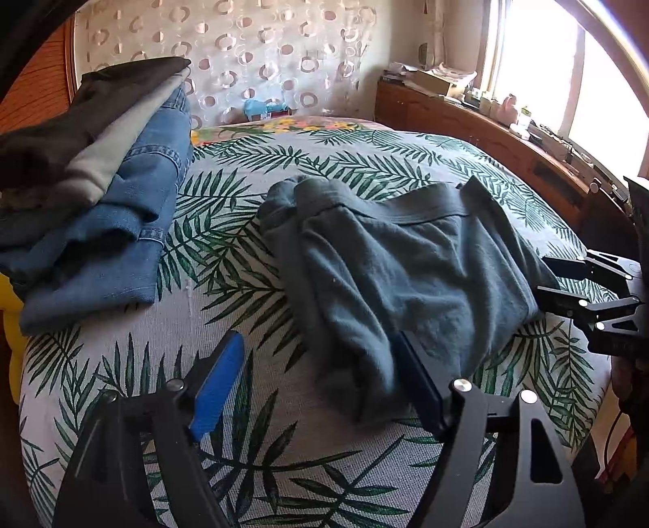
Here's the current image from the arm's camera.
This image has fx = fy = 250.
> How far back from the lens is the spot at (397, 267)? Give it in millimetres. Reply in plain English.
Roughly 126 millimetres.
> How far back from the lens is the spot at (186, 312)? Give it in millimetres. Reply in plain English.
Roughly 127 millimetres.
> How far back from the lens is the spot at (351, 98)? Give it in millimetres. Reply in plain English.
Roughly 1718 millimetres.
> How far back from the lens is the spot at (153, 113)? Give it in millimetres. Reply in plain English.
Roughly 132 millimetres.
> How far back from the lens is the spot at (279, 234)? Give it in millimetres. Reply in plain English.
Roughly 148 millimetres.
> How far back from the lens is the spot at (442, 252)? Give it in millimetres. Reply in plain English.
Roughly 129 millimetres.
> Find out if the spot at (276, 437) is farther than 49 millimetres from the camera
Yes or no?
yes
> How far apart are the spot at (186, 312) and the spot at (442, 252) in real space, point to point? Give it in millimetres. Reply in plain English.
That's roughly 148 millimetres.
